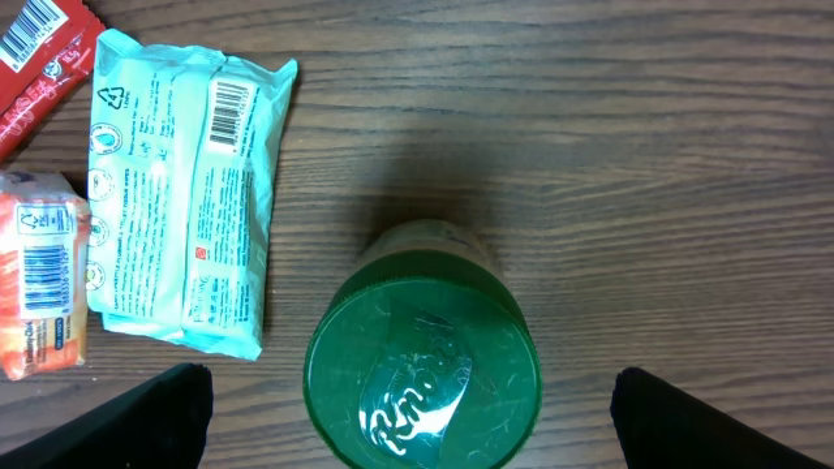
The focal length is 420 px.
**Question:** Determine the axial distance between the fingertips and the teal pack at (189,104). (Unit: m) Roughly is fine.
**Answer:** 0.10

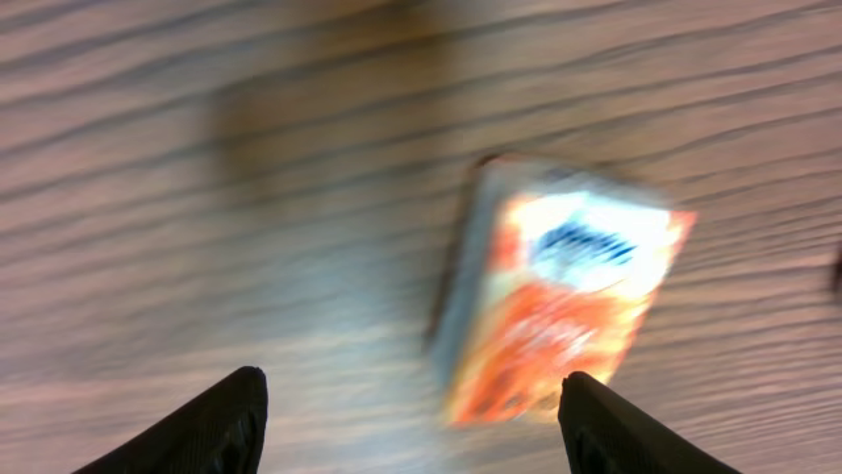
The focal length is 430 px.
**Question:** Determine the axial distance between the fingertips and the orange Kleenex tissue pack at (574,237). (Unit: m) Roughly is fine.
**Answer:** 0.05

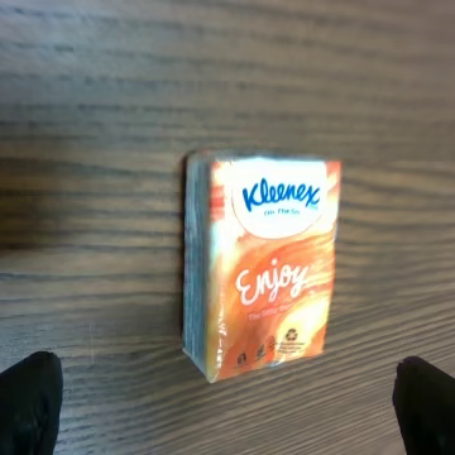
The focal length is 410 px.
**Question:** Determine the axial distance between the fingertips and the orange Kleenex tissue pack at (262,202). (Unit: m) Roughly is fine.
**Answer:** 0.05

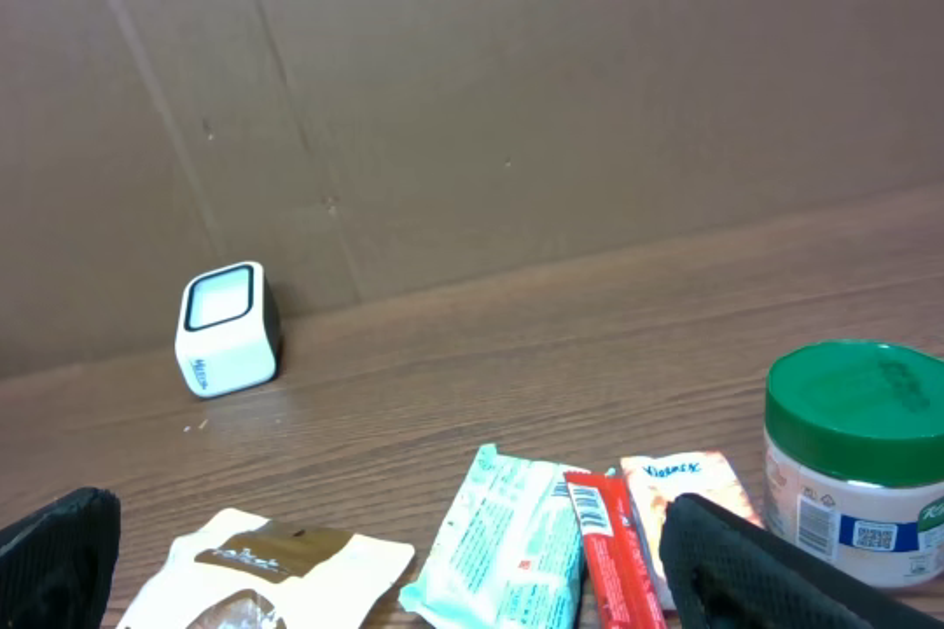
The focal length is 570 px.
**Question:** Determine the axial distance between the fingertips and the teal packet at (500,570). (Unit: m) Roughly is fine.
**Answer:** 0.12

